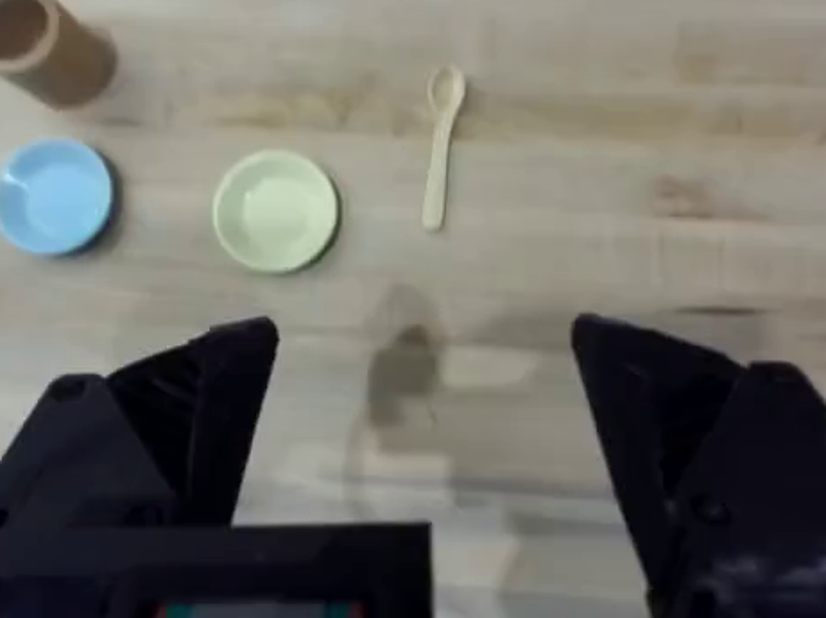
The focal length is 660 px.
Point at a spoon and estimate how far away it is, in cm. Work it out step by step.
Pixel: (448, 81)
Edge pixels: (440, 227), (448, 67)
Apparent size = sqrt((448 - 440)^2 + (227 - 67)^2) = 160 px
Real size: about 10.6 cm
Depth = focal length * real size / apparent size = 660 * 10.6 / 160 = 43.7 cm
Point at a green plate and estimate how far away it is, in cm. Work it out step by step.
Pixel: (276, 197)
Edge pixels: (214, 212), (337, 212)
Apparent size = 337 - 214 = 123 px
Real size: about 8.0 cm
Depth = focal length * real size / apparent size = 660 * 8.0 / 123 = 42.9 cm
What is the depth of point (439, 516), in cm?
40.2
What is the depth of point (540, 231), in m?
0.417
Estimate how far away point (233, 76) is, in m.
0.440
